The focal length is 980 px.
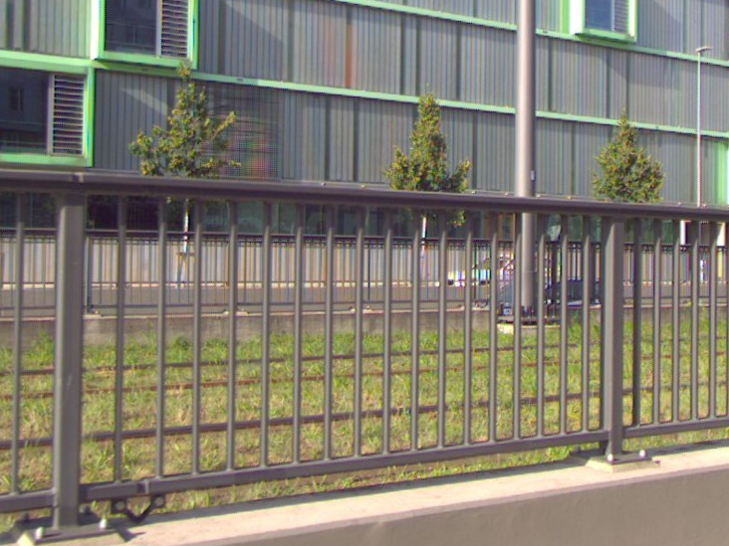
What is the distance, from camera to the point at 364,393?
8245 millimetres

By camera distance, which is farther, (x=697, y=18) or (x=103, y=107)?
(x=697, y=18)

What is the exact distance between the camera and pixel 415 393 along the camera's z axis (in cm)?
841

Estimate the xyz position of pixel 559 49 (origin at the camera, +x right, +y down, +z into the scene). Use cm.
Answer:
(906, -1006, 4548)

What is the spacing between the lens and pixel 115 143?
34243 mm

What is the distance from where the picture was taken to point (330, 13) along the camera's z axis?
3890cm

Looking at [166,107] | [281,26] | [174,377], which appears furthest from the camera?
[281,26]

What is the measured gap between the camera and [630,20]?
46.9 metres

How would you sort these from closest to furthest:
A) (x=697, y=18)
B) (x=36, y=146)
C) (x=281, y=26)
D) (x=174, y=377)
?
(x=174, y=377)
(x=36, y=146)
(x=281, y=26)
(x=697, y=18)

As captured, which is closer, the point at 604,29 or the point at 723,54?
the point at 604,29

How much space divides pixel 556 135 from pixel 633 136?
202 inches

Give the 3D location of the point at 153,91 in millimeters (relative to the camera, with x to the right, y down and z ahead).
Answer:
(-7603, -6304, 34965)

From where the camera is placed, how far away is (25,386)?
26.4ft

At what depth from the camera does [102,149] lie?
112 ft

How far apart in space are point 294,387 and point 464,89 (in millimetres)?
35655

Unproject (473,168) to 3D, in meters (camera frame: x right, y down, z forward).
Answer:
(4.74, -4.44, 42.89)

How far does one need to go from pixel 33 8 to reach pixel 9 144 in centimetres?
467

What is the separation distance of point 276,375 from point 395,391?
109 cm

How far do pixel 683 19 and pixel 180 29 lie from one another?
2769cm

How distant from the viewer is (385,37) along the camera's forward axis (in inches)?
1586

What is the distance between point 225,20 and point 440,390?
30.5 metres

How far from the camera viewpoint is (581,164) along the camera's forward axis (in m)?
46.3

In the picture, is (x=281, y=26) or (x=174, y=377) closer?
(x=174, y=377)
